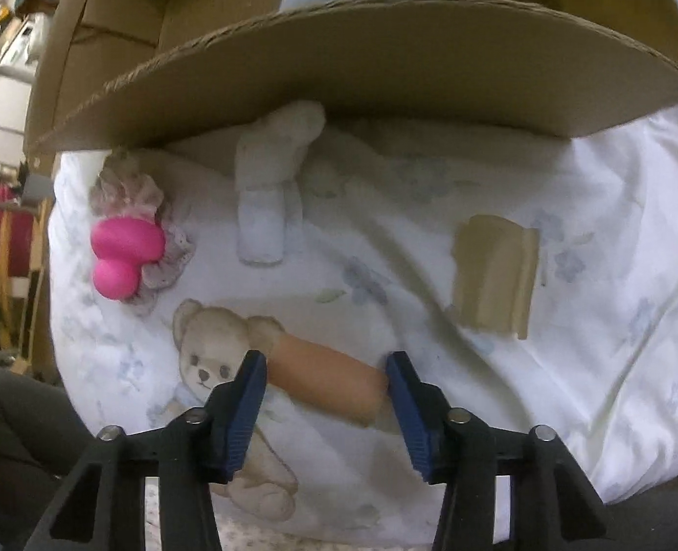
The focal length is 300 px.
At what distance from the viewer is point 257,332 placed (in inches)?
5.34

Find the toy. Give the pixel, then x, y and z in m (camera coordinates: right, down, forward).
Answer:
(126, 247), at (-0.106, -0.015, 0.124)

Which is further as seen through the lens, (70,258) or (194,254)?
(70,258)

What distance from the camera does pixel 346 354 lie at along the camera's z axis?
12.3 cm

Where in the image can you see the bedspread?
[598, 286]

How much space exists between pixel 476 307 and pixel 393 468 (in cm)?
7.9

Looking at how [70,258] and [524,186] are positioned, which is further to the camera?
[70,258]

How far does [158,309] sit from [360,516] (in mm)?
161

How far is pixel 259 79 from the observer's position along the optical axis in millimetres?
74

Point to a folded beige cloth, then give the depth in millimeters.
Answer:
(496,277), 101 millimeters

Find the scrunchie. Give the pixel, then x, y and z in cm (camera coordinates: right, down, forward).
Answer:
(134,191), at (-11.2, -4.7, 13.4)

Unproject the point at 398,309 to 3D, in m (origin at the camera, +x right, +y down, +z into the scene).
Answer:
(0.024, 0.013, 0.117)

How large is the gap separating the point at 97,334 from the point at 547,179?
301mm

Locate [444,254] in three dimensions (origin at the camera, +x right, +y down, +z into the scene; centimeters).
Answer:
(4.0, -0.8, 10.9)

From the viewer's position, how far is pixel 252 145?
0.370 feet

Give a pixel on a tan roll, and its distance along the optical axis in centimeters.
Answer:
(327, 377), 11.3 centimeters

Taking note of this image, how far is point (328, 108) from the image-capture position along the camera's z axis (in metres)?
0.11

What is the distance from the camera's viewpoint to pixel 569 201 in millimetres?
97

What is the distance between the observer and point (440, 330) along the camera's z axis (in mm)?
111

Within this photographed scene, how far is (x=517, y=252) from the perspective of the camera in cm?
9.8

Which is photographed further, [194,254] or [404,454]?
[194,254]
